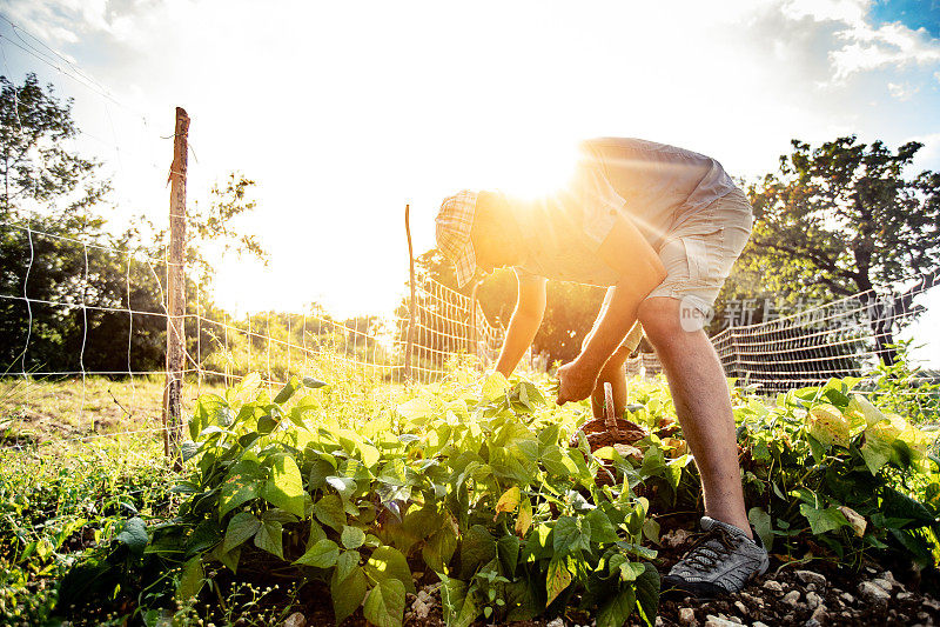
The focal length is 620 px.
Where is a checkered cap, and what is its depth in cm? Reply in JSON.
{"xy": [457, 233], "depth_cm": 163.1}
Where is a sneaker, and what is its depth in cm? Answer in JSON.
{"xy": [718, 561], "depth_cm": 110.7}
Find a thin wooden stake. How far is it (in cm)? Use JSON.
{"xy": [178, 294], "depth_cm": 218.7}
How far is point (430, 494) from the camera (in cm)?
108.6
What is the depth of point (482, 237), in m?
1.67
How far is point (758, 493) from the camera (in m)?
1.35
